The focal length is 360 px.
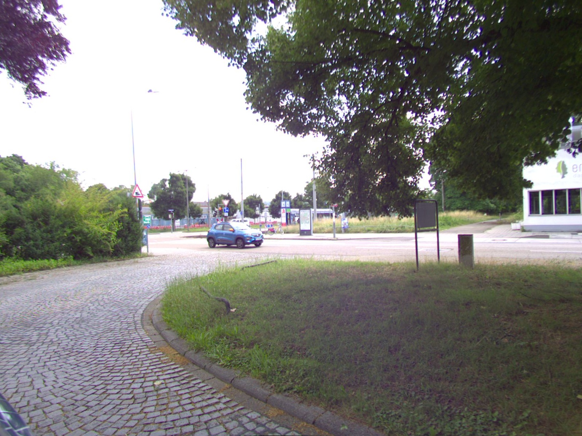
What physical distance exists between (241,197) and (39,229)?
3942 centimetres

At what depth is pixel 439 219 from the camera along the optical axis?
30.4ft

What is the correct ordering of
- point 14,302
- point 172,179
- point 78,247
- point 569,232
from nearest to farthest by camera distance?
1. point 14,302
2. point 78,247
3. point 569,232
4. point 172,179

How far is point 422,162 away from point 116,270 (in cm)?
1218

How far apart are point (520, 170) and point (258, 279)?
21.1 feet

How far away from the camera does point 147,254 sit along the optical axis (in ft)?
70.4

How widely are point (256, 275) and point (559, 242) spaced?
737 inches

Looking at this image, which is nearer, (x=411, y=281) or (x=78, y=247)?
(x=411, y=281)

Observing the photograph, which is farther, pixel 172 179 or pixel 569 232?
pixel 172 179

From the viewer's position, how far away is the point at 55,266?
563 inches

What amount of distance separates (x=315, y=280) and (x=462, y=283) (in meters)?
3.28

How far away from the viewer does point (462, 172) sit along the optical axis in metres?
7.48

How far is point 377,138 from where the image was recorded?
8081mm

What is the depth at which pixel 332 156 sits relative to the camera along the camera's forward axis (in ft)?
28.6

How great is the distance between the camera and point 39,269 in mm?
13317

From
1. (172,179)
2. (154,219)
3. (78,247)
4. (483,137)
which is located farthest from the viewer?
(154,219)

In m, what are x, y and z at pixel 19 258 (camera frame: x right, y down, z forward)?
(-10.23, 1.49, 13.35)

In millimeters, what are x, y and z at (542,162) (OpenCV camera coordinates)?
(6064, -1300, 8960)

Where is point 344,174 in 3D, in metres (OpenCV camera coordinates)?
(1.29, -1.03, 8.80)

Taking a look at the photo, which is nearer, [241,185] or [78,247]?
[78,247]

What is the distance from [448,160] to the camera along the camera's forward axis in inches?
317

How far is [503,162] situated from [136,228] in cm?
1557

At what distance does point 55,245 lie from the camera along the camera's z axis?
1438 centimetres
